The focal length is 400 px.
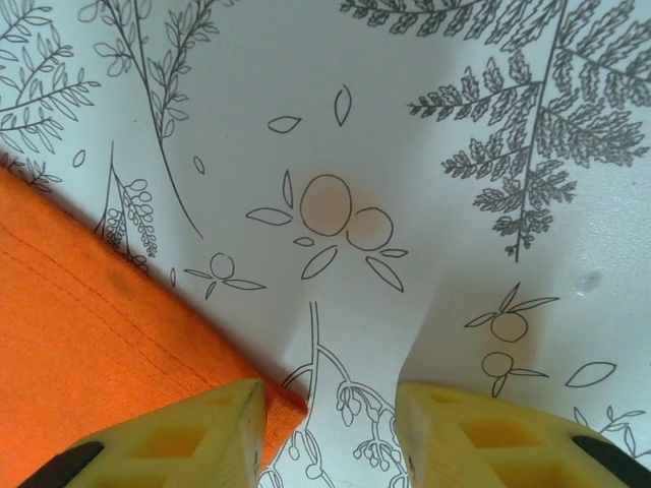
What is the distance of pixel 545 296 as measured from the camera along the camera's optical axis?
73 millimetres

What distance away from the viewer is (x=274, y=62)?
0.243 feet

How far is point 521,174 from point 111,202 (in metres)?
0.09

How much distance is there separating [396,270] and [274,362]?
0.04 meters

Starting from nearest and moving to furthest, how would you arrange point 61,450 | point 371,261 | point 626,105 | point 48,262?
point 626,105, point 371,261, point 48,262, point 61,450

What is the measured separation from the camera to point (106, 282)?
0.10m

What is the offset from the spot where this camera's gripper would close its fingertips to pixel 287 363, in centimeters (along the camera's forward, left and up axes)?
(0.3, 1.1, 0.7)

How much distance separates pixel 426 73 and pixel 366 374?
0.209ft

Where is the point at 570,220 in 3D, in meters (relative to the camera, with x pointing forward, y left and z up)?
(0.068, -0.042, 0.004)

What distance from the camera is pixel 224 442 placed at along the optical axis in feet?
0.21

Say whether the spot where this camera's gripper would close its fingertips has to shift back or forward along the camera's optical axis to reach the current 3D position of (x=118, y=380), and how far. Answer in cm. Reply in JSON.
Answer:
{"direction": "forward", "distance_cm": 1.9}

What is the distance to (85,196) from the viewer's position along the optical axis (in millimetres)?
98

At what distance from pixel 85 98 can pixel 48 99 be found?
0.037 ft

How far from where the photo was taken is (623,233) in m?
0.07

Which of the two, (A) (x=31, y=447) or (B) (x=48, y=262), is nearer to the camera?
(B) (x=48, y=262)

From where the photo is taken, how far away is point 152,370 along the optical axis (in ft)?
0.35

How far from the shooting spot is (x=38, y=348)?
119 millimetres

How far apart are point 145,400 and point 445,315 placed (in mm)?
87

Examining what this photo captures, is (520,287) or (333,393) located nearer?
(520,287)

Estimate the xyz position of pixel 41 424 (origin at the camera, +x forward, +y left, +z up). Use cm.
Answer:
(13.2, 9.7, -6.1)

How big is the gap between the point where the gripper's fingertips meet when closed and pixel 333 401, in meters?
0.004

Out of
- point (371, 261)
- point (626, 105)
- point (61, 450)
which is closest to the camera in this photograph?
point (626, 105)

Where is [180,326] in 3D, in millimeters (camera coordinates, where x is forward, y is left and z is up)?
(101, 38, -21)

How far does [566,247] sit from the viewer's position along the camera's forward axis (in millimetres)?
70

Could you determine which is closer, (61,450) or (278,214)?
(278,214)

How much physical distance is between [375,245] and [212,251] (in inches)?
1.52

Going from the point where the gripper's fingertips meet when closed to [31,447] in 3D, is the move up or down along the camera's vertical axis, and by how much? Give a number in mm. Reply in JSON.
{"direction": "down", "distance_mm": 36}
